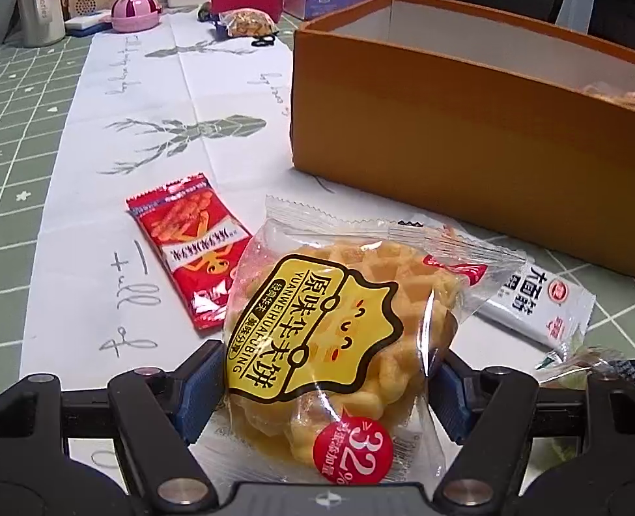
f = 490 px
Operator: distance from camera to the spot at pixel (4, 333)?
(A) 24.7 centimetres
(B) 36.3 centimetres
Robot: A
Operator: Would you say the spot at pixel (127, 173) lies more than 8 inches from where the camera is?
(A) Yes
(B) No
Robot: A
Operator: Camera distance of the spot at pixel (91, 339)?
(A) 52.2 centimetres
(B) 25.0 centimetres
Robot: B
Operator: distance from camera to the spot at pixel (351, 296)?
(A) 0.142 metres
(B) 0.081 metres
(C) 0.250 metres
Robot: A
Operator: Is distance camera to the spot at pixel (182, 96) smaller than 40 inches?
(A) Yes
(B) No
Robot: A
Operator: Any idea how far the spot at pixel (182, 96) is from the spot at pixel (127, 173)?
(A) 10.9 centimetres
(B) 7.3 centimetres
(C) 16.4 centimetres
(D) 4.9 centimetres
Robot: C
